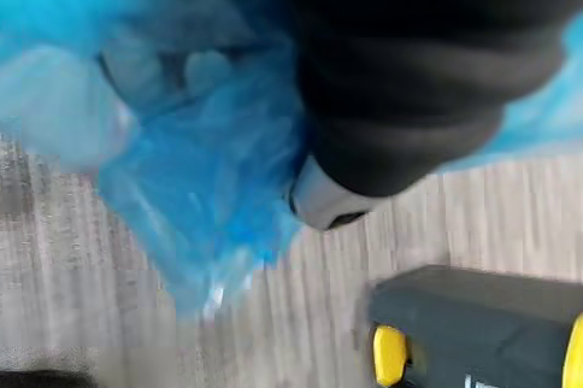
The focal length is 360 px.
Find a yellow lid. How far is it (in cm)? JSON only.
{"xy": [390, 353], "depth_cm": 78.8}
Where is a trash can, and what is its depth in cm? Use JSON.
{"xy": [513, 369], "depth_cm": 53.5}
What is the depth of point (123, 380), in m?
0.567
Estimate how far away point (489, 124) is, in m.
0.058
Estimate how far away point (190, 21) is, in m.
0.076
